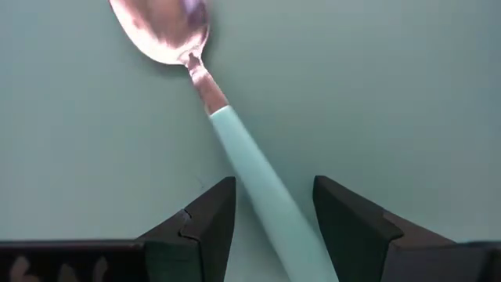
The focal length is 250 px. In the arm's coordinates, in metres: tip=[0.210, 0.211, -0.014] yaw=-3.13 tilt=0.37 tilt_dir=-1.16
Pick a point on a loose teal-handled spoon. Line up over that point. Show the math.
Loose teal-handled spoon: at (236, 141)
Spot straight below the gripper: (276, 187)
Offset right in the image ≈ -0.015 m
Offset up in the image ≈ 0.020 m
Image right, in the arm's axes = (cos(yaw), sin(yaw)) = (cos(-3.13), sin(-3.13)) = (-1.000, -0.012)
Image up, in the arm's axes = (-sin(yaw), cos(yaw)) = (0.012, -1.000)
Move = offset right * image right + offset up * image up = -0.015 * (-1.000, -0.012) + 0.020 * (0.012, -1.000) = (0.015, -0.020) m
New position = tip + move = (0.210, 0.211) + (0.015, -0.020) = (0.225, 0.191) m
Distance to move = sqrt(0.015^2 + (-0.020)^2) = 0.025 m
Already lined up (within 0.02 m)? 0.025 >= 0.02, so no
